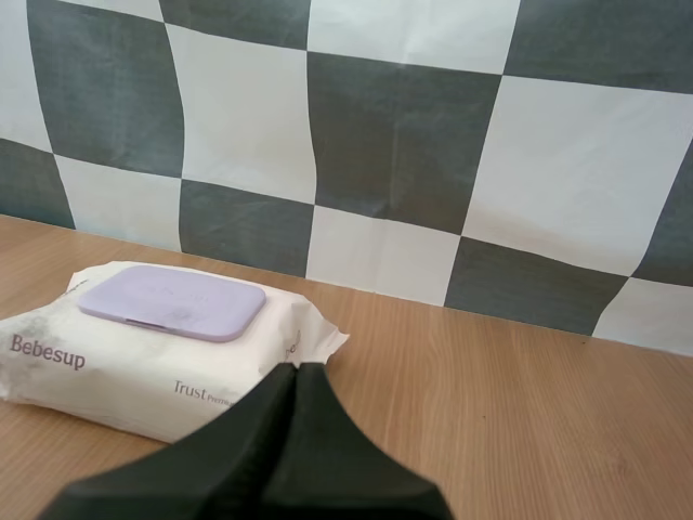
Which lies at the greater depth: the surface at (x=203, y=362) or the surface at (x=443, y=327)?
the surface at (x=443, y=327)
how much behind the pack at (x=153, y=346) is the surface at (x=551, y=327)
20.1 centimetres
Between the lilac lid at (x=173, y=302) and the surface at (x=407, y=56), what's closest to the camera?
the lilac lid at (x=173, y=302)
